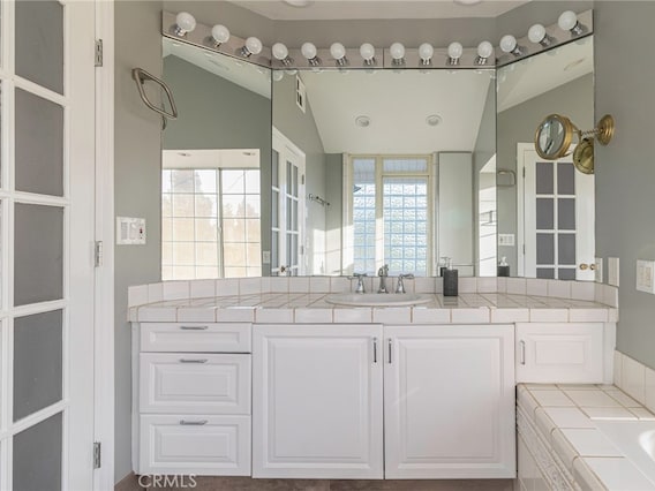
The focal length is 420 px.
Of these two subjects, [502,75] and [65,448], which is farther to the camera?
[502,75]

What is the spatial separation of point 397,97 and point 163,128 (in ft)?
4.06

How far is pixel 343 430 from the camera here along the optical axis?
66.4 inches

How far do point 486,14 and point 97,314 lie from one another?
7.75 ft

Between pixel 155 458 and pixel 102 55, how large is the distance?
1.62m

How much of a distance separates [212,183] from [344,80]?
3.01 feet

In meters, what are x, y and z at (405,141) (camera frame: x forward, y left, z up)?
(2.27, -0.42, 0.57)

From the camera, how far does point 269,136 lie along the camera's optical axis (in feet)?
7.48

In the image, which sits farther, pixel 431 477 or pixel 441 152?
pixel 441 152

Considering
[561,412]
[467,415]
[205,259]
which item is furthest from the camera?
[205,259]

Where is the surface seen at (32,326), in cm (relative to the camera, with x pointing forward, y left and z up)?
(135, 96, -27)

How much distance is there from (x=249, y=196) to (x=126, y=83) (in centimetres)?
77

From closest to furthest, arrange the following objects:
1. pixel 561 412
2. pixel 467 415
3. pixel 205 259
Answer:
pixel 561 412, pixel 467 415, pixel 205 259

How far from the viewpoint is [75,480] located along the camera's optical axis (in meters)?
1.52

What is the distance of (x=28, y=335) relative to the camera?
1333mm

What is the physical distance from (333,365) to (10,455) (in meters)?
1.09

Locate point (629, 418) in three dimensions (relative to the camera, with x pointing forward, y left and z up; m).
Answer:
(1.35, -0.97, -0.56)

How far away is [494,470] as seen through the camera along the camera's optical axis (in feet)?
5.48

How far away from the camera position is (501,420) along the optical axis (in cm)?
167

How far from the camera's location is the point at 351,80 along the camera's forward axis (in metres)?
2.29

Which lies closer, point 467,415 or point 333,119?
point 467,415

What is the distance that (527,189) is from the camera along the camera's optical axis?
7.05ft

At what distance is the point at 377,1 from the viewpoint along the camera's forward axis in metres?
2.15
